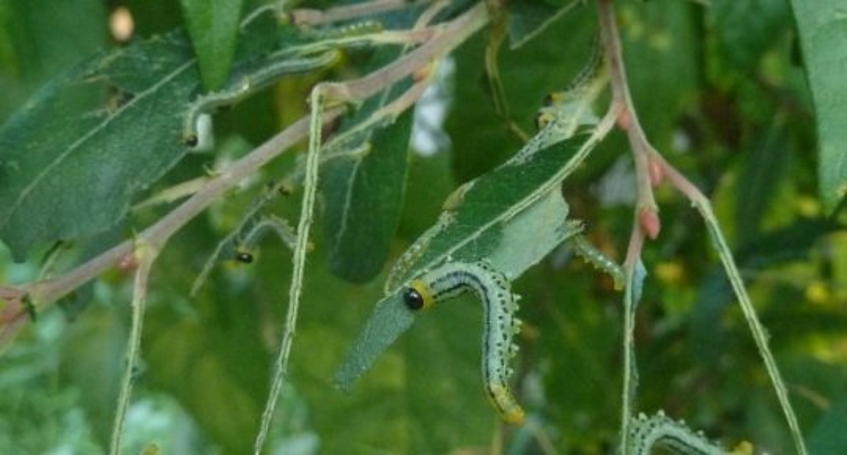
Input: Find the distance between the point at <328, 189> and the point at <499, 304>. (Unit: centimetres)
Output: 5 cm
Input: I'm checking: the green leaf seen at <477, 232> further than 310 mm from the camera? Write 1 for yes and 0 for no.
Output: 0
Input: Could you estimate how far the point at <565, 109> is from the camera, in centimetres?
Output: 23 cm
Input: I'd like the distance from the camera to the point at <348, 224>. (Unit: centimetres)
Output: 24 cm
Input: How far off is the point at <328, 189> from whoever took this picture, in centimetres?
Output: 24 cm
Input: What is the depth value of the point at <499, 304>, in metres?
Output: 0.19 m
